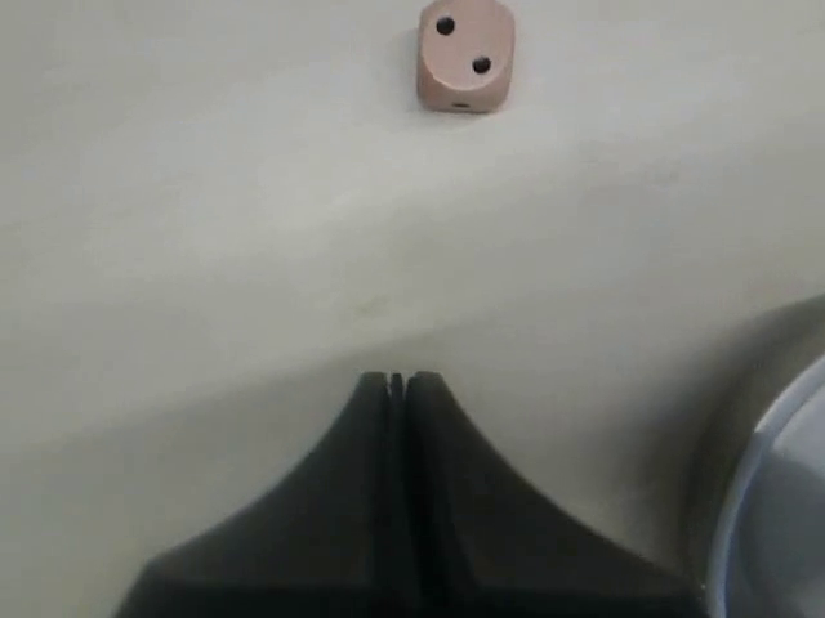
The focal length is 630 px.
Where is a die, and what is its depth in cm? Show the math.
Position in the image: (465, 35)
Endpoints: (418, 56), (512, 56)
Apparent span = 512 − 418 = 94 px
Physical span ≈ 2.8 cm
Depth = focal length × physical span ÷ apparent span = 630 × 2.8 ÷ 94 = 18.8 cm
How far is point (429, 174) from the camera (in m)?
0.225
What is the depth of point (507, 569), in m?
0.056
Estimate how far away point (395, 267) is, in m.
0.227
